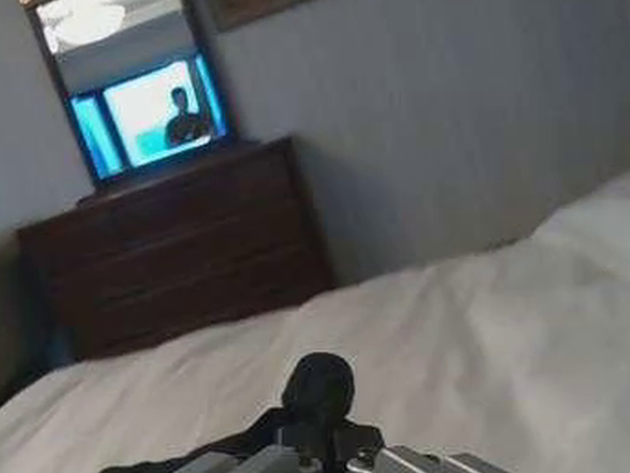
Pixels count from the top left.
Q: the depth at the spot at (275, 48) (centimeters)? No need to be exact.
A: around 314cm
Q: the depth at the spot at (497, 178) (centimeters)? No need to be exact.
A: around 324cm
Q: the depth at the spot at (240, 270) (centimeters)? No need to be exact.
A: around 283cm
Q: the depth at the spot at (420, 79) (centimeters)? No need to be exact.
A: around 316cm
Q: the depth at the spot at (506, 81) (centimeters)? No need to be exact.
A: around 316cm
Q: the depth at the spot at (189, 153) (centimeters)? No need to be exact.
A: around 317cm
